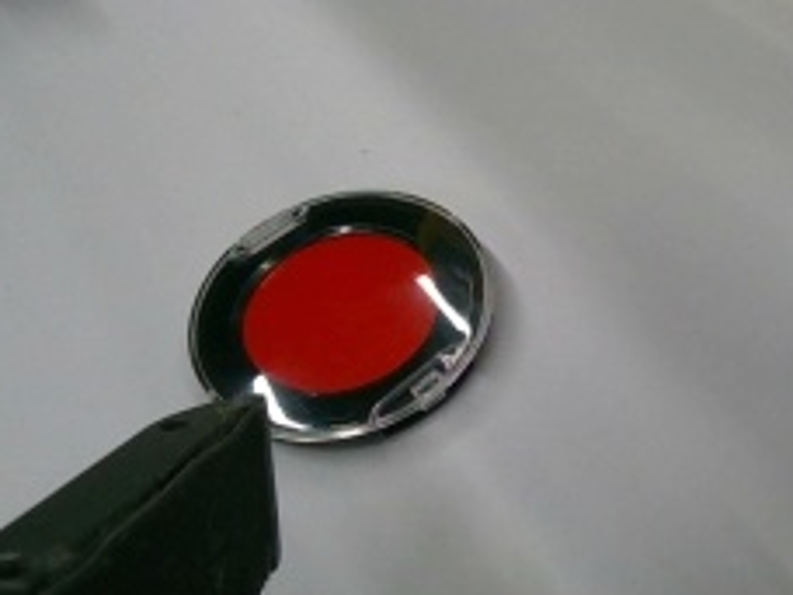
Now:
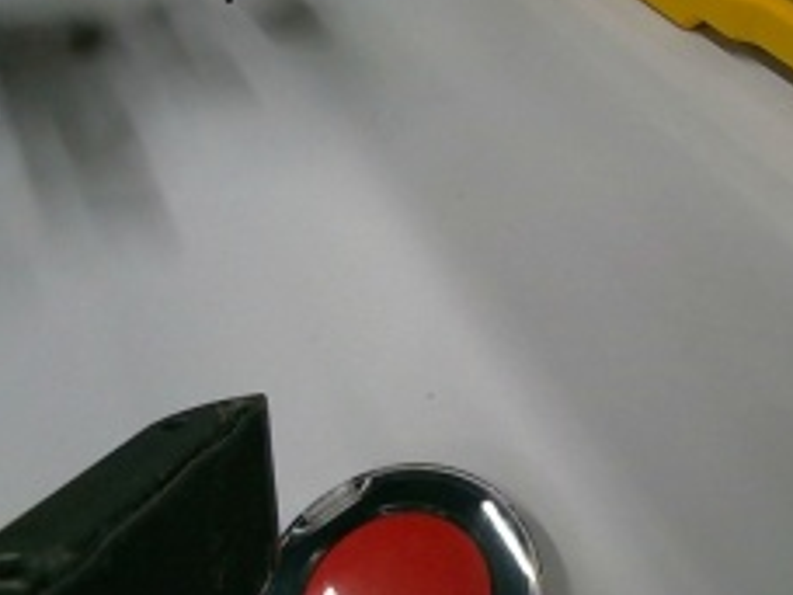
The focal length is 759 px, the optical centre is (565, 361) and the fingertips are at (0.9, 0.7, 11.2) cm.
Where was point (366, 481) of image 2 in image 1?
[304, 209]
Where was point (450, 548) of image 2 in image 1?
[396, 261]
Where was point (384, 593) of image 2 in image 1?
[325, 302]
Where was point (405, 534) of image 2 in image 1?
[348, 252]
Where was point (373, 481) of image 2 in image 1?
[312, 209]
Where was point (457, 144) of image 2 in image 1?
out of view
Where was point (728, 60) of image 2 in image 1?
out of view
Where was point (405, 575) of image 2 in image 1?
[345, 287]
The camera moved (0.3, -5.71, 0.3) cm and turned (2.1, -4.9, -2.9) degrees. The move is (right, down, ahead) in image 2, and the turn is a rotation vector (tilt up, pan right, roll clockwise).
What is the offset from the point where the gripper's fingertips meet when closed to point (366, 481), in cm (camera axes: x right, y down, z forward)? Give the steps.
In image 1: (304, 209)
Lens distortion: small
With the camera's turn undone = (304, 209) rotated by (-2.1, 4.9, 2.9) degrees = (383, 230)
Shift in y = 230 - 481 = -251 px
Pixels from centre = 230 - 361 = -131 px
Depth = (focal length · move down - pixels from centre · move ahead) / shift = (759 · (-5.71) - (-131) · 0.3) / (-251) = (-4333.89 - (-39.3)) / (-251) = -4294.59 / (-251) = 17.1 cm
Right of the camera = (x - centre x) · depth / focal length = (366 - 565) · 17.1 / 759 = -4.5 cm
Down from the camera = (y - centre y) · depth / focal length = (481 - 361) · 17.1 / 759 = 2.7 cm
From the fingertips = (right, down, depth) - fingertips = (-4.5, 2.7, 17.1) - (0.9, 0.7, 11.2) = (-5.4, 2.0, 5.9) cm
Between the fingers? no
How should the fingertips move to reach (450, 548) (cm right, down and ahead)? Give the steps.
In image 1: (396, 261)
Lens distortion: small
With the camera's turn undone = (396, 261) rotated by (-2.1, 4.9, 2.9) degrees = (468, 284)
Shift in y = 284 - 548 = -264 px
Pixels from centre = 284 - 361 = -77 px
Depth = (focal length · move down - pixels from centre · move ahead) / shift = (759 · (-5.71) - (-77) · 0.3) / (-264) = (-4333.89 - (-23.1)) / (-264) = -4310.79 / (-264) = 16.3 cm
Right of the camera = (x - centre x) · depth / focal length = (450 - 565) · 16.3 / 759 = -2.5 cm
Down from the camera = (y - centre y) · depth / focal length = (548 - 361) · 16.3 / 759 = 4.0 cm
From the fingertips = (right, down, depth) - fingertips = (-2.5, 4.0, 16.3) - (0.9, 0.7, 11.2) = (-3.4, 3.3, 5.1) cm
Between the fingers? no
